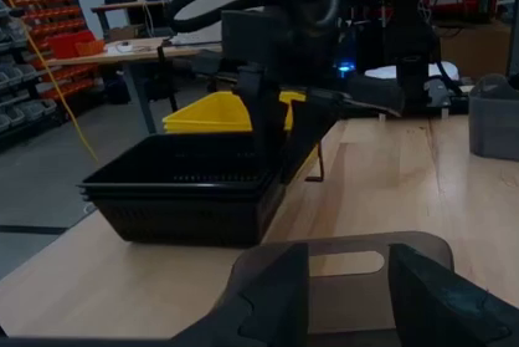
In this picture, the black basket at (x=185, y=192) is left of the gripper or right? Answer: Left, no doubt.
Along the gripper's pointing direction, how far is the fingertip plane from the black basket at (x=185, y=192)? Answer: Looks like 0.207 meters.
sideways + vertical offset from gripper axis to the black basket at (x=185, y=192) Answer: The gripper should go 0.118 meters to the left and 0.052 meters down.
